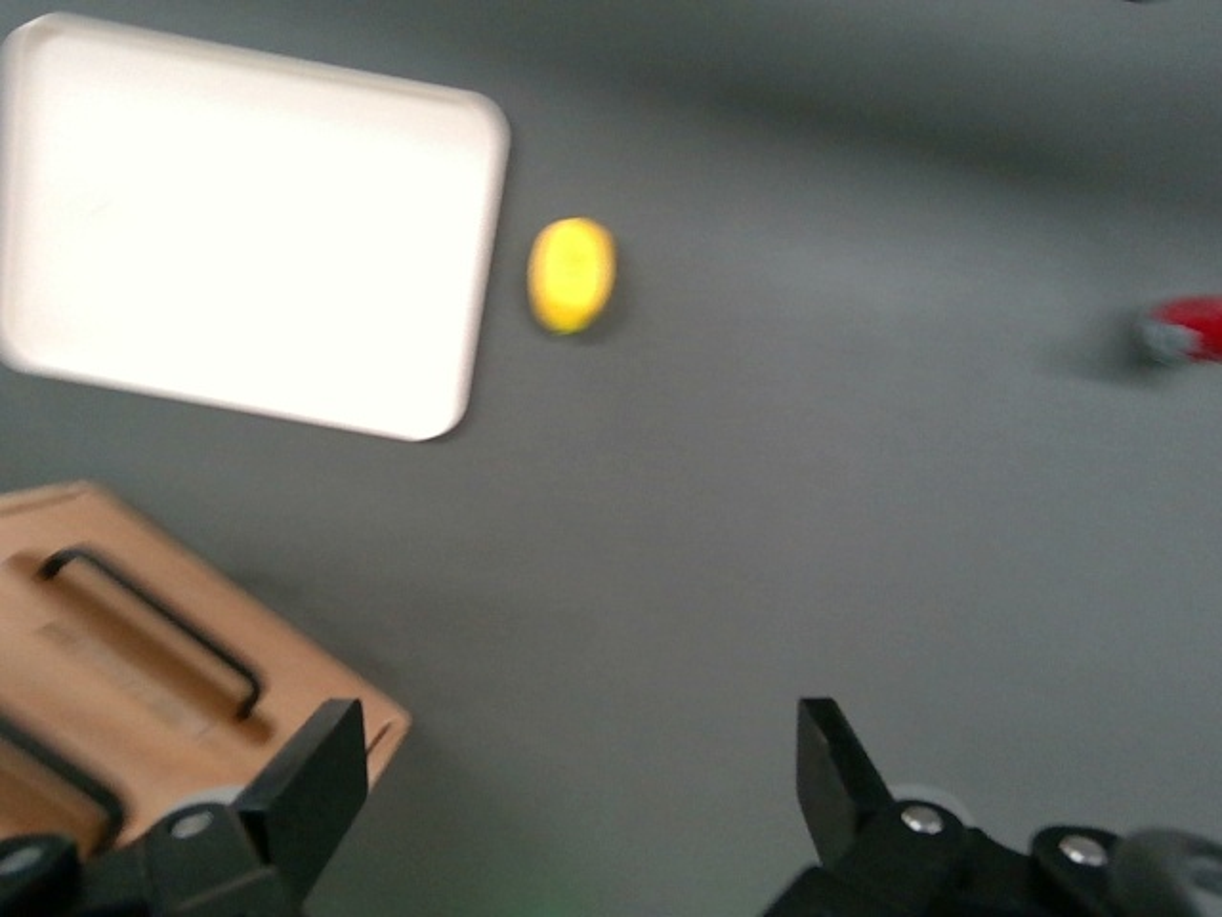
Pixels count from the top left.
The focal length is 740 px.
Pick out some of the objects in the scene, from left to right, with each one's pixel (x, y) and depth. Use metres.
1. wooden box: [138, 681], 0.467 m
2. white tray: [195, 220], 0.580 m
3. yellow lemon: [571, 262], 0.544 m

